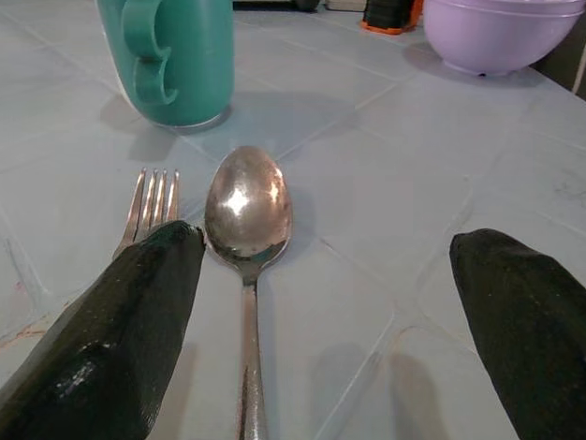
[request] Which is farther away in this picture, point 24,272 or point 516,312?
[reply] point 24,272
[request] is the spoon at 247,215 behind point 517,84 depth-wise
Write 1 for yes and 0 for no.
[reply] 0
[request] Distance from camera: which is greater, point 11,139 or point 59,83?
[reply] point 59,83
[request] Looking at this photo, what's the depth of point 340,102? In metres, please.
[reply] ~0.296 m
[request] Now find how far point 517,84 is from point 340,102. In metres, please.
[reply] ~0.186 m
